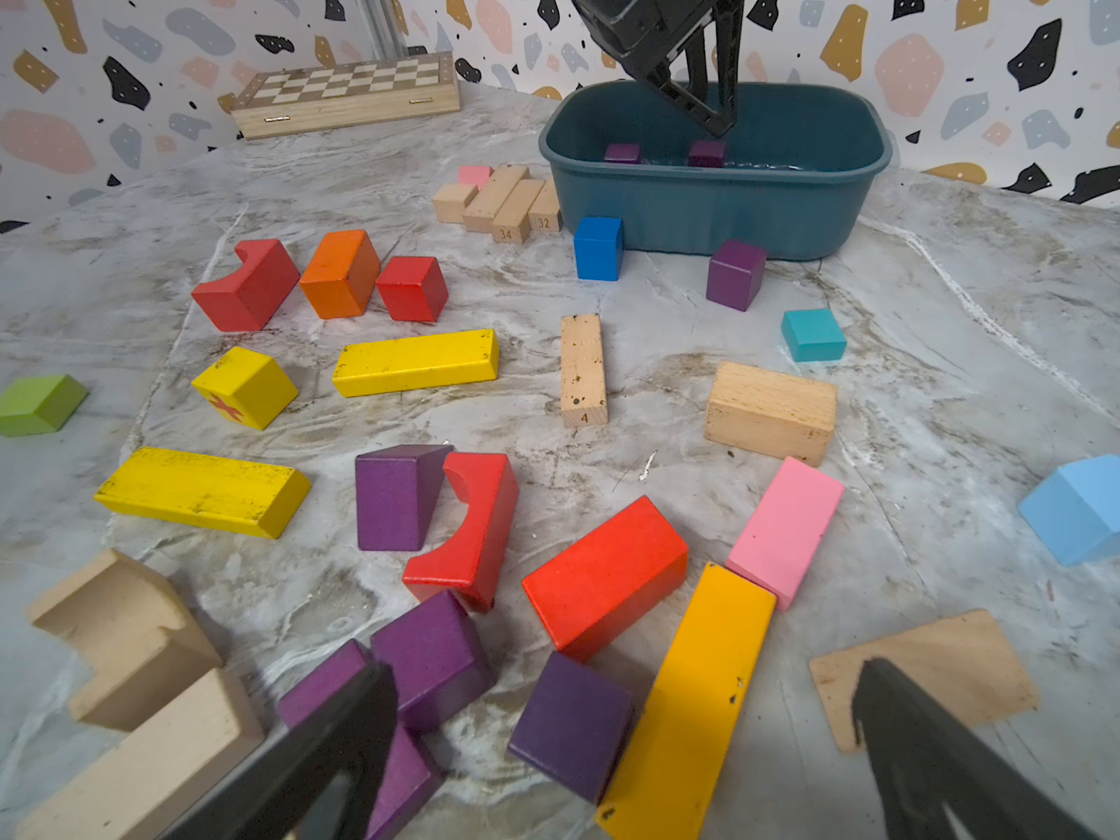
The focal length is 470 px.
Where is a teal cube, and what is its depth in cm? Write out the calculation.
Position in the image: (813, 334)
Edge pixels: (784, 337), (842, 333)
Size in pixels = sqrt((842 - 784)^2 + (337 - 333)^2) = 58 px
True size ≈ 3.2 cm
Distance from the camera = focal length * true size / size in pixels = 470 * 3.2 / 58 = 25.9 cm
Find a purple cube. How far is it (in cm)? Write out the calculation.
Position in the image: (570, 730)
Edge pixels: (526, 703), (621, 749)
Size in pixels = sqrt((621 - 526)^2 + (749 - 703)^2) = 106 px
True size ≈ 3.2 cm
Distance from the camera = focal length * true size / size in pixels = 470 * 3.2 / 106 = 14.2 cm
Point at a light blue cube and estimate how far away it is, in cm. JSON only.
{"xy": [1093, 509], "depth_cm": 18.5}
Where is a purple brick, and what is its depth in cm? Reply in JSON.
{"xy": [397, 474], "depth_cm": 21.4}
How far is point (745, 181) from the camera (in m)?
0.298
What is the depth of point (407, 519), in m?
0.216
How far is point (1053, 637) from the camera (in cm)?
18.4
